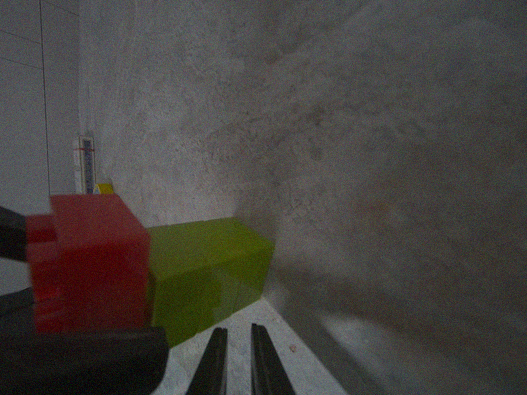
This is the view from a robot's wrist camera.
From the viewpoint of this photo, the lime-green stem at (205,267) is 74 mm away.
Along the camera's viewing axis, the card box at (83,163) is 331 mm out.
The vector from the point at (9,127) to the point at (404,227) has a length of 628 mm.
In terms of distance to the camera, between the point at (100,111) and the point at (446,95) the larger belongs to the point at (100,111).
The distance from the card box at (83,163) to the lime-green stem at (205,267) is 382 mm.
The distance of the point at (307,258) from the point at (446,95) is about 66 mm.
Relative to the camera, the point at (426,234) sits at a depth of 71 mm.
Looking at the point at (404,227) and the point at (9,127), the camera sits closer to the point at (404,227).
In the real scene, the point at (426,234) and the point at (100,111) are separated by 385 mm, point to point.
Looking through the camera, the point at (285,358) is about 106 mm away.
